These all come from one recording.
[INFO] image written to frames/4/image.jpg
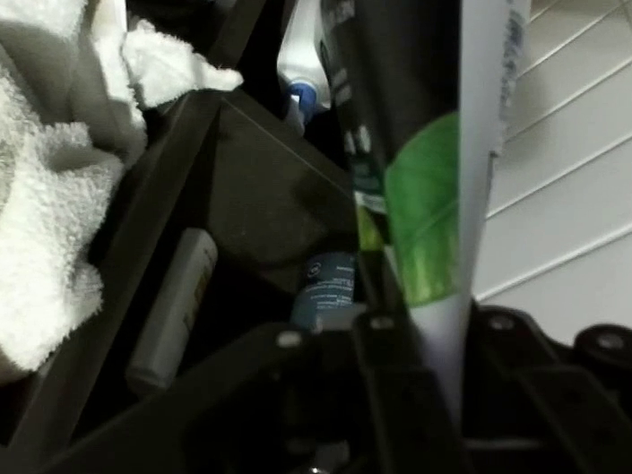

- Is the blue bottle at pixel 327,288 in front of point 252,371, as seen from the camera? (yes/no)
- No
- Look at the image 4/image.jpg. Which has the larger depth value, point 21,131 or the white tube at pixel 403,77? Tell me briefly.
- Point 21,131, I'd say.
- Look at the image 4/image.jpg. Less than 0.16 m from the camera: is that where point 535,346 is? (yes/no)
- Yes
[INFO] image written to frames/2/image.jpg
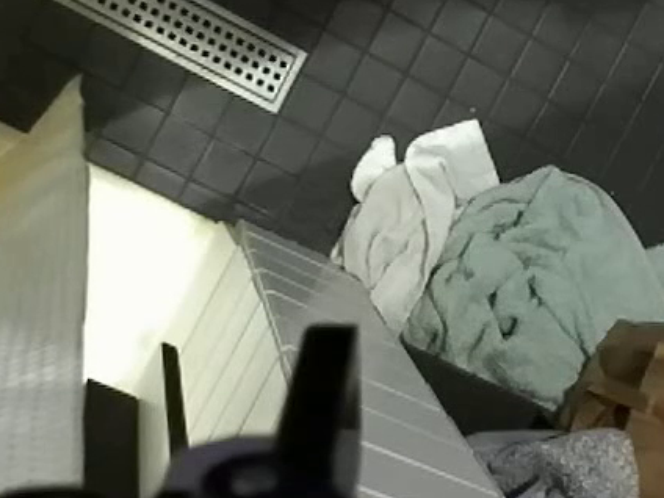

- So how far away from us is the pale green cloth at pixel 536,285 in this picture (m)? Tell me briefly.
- Roughly 1.256 m.
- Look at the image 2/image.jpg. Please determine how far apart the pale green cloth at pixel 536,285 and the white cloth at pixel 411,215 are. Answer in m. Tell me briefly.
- Roughly 0.159 m in a straight line.
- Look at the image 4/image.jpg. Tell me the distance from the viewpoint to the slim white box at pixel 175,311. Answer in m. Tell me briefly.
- About 0.427 m from the camera.
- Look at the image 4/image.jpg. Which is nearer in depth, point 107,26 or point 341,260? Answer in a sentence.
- It's point 107,26.
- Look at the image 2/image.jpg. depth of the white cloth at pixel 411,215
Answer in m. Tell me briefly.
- About 1.263 m from the camera.
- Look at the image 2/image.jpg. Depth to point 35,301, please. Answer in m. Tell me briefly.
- 0.675 m from the camera.
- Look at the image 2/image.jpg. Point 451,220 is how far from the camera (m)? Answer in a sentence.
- The depth is 1.276 m.
